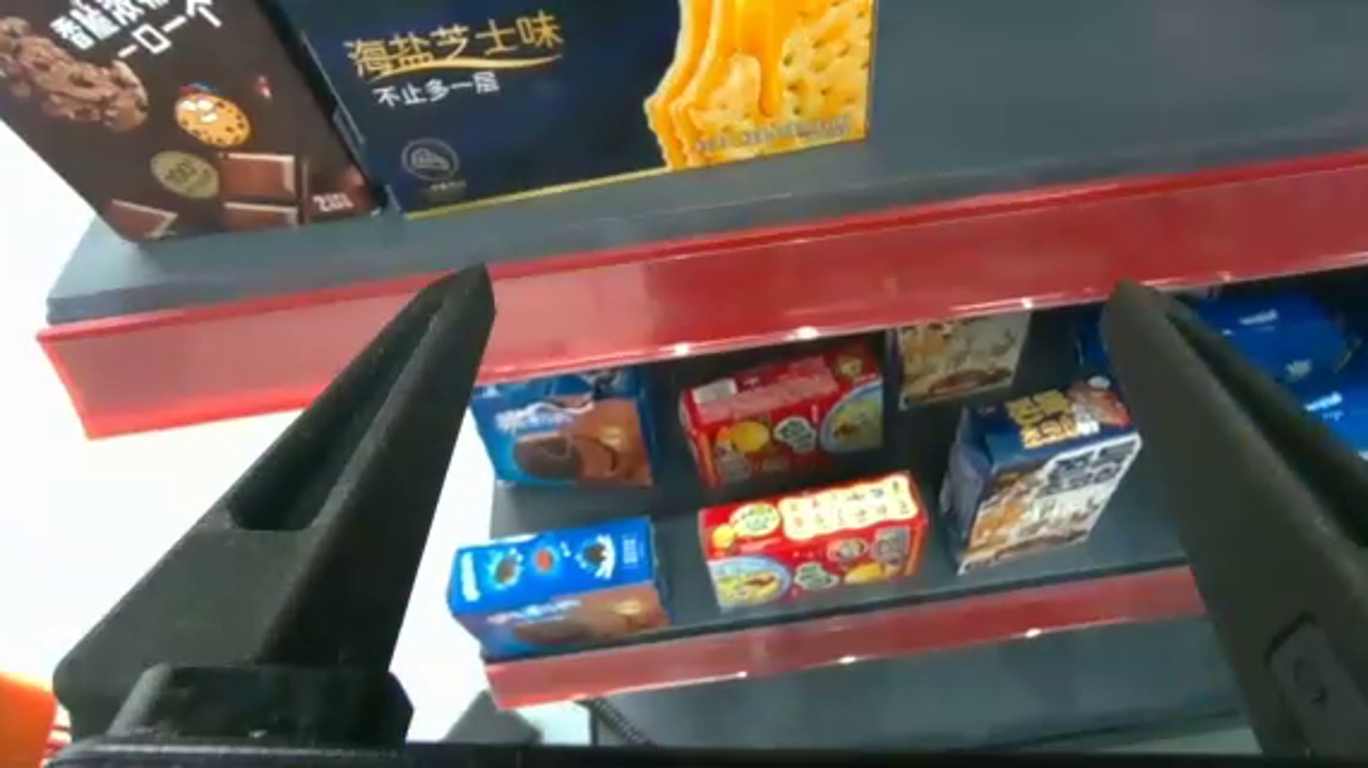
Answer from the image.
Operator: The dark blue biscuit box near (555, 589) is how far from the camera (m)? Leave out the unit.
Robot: 0.503
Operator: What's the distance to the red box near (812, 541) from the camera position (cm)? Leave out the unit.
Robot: 51.5
